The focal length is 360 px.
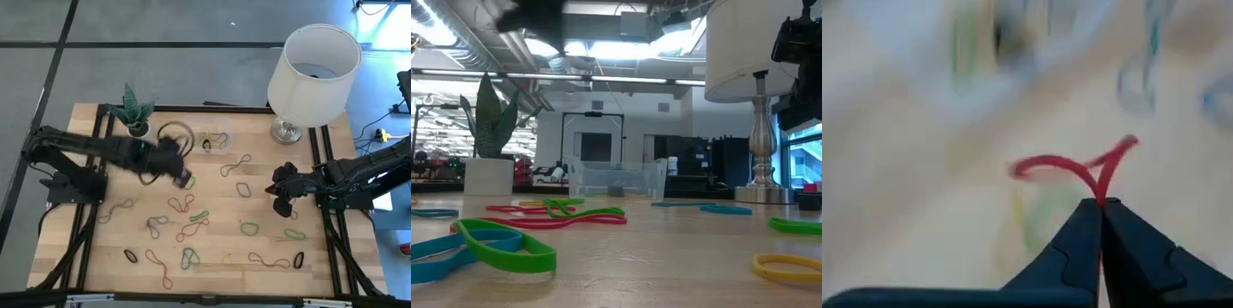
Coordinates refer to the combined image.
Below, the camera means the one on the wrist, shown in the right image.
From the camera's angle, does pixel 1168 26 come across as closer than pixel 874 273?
No

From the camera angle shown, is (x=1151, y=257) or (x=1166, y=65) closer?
(x=1151, y=257)

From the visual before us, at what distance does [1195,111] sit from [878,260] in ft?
1.062

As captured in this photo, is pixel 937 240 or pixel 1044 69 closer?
pixel 937 240

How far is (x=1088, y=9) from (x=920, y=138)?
0.709ft

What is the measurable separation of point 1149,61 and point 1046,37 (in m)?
0.108

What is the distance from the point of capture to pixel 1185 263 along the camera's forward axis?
0.064 m

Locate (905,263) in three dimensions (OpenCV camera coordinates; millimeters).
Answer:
(-102, 93, 314)

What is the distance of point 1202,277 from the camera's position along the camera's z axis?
0.059m

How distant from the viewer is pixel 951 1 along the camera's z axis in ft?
1.226

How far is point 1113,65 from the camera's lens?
0.361m

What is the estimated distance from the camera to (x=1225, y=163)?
1.111ft

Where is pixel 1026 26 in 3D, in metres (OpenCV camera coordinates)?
(-0.001, -0.130, 0.369)

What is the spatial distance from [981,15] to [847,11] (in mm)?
132

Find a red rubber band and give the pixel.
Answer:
(1074,166)

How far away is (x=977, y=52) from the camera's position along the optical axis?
0.361 metres

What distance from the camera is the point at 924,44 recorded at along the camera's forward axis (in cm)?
36.2

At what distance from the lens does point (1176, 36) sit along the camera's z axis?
0.371 meters
